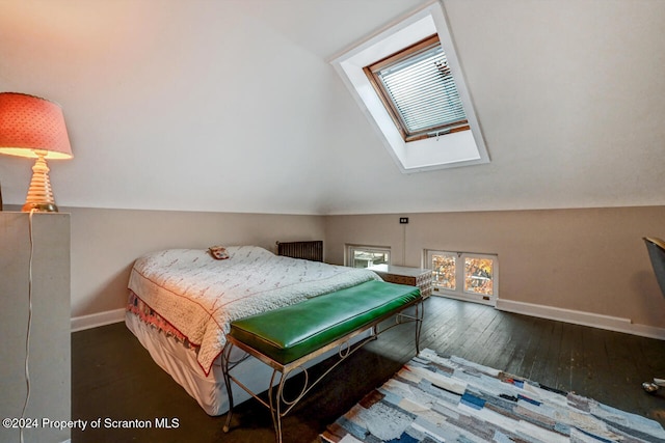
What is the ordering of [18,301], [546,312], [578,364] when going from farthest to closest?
1. [546,312]
2. [578,364]
3. [18,301]

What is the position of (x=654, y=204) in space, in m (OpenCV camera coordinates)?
(3.20, -0.17, 2.64)

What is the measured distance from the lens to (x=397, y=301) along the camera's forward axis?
201 cm

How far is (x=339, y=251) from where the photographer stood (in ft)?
16.9

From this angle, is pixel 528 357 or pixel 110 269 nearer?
pixel 528 357

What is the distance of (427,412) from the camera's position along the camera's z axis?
1588 millimetres

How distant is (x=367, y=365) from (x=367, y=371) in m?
0.09

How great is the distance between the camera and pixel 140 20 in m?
1.69

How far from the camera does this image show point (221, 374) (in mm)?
1562

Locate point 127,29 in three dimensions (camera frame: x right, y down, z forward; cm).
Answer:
(-132, -124, 171)

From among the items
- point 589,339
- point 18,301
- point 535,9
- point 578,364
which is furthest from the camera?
point 589,339

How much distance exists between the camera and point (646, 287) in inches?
104

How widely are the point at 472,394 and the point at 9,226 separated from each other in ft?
8.47

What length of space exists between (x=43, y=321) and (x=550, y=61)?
3339mm

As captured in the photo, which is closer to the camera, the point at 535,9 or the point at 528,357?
the point at 535,9

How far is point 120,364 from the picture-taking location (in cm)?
206

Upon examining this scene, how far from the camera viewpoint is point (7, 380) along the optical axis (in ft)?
3.46

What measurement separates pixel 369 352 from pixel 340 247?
9.45ft

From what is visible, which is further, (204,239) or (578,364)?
(204,239)

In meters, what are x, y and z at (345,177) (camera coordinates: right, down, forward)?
(0.20, -0.66, 4.00)

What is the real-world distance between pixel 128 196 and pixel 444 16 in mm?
3352

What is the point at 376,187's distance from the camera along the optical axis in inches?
156

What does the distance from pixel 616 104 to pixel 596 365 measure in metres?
2.05
